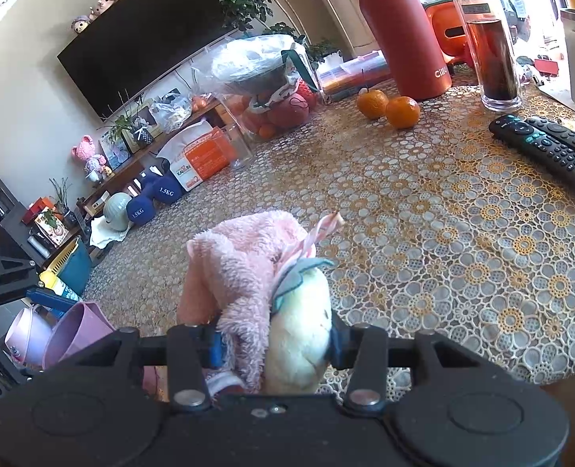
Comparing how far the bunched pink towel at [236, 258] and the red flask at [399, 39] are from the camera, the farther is the red flask.
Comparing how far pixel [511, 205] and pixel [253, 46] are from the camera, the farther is pixel [253, 46].
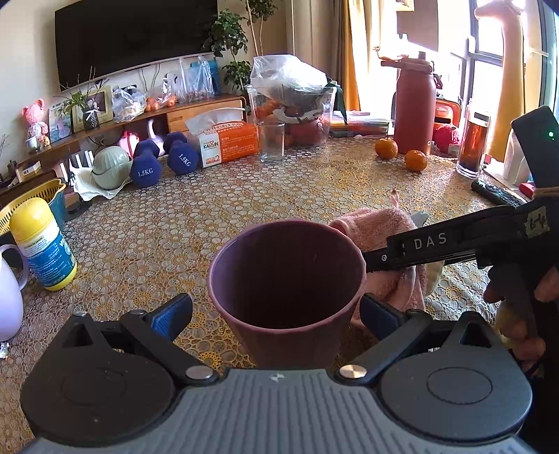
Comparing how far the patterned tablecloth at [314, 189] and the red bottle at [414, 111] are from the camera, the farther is the red bottle.
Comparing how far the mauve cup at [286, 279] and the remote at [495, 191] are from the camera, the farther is the remote.
